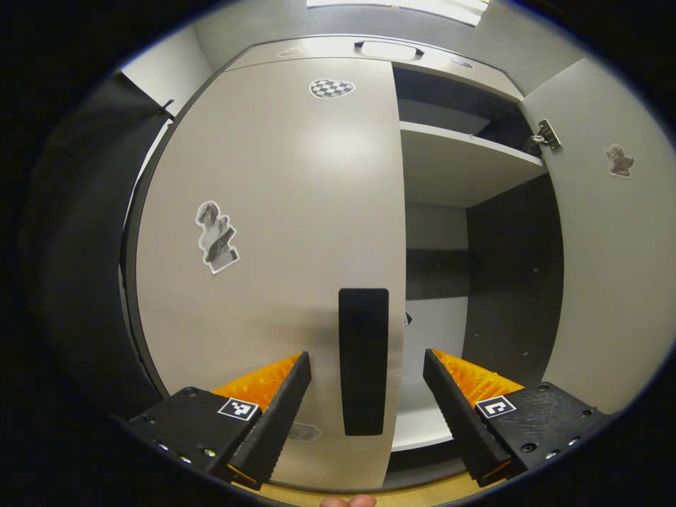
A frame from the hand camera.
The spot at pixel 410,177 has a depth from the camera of 308 mm.
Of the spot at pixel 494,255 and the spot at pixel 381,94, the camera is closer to the spot at pixel 381,94.
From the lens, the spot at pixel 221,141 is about 165 mm away.
